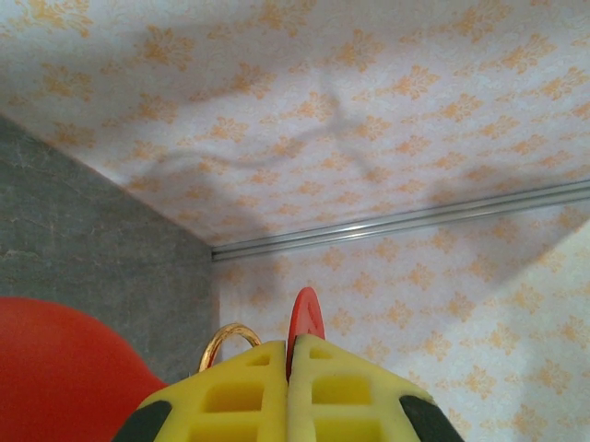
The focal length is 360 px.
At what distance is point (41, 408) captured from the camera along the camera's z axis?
10.8cm

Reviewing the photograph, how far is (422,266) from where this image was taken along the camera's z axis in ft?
2.571

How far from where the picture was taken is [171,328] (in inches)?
25.95

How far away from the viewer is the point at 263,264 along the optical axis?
2.910ft

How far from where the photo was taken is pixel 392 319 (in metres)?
0.766

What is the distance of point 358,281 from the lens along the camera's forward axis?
81.2 cm

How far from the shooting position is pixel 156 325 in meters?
0.616

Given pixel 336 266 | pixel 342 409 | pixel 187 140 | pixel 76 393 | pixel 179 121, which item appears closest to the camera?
pixel 342 409

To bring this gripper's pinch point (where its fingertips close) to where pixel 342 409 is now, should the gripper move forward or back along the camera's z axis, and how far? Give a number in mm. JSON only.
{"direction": "back", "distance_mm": 34}

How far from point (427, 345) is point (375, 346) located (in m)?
0.103

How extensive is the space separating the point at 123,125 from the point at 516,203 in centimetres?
74.8

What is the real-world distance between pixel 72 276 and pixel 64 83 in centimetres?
23.9

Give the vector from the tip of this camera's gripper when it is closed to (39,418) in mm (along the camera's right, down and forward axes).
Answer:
(-76, 24, 13)

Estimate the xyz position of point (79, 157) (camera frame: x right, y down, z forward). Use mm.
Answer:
(-301, -91, 514)

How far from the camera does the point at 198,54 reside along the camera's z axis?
374 millimetres

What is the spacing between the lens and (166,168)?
563 millimetres

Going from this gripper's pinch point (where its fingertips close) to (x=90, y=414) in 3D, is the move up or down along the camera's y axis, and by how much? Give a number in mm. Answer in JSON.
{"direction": "down", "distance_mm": 25}

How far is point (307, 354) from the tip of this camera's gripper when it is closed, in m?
0.015

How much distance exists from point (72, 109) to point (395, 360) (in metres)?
0.703

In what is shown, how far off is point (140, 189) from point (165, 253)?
0.135m

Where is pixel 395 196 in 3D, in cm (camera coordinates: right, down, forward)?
(21.0, -5.1, 72.7)

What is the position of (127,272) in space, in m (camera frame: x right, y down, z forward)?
(-0.258, 0.080, 0.573)

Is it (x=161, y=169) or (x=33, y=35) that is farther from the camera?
(x=161, y=169)

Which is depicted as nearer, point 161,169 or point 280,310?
point 161,169

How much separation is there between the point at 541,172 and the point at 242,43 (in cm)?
61.5

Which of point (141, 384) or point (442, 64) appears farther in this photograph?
point (442, 64)

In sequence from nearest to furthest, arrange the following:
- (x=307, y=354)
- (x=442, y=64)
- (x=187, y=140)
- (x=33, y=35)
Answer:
(x=307, y=354), (x=33, y=35), (x=442, y=64), (x=187, y=140)
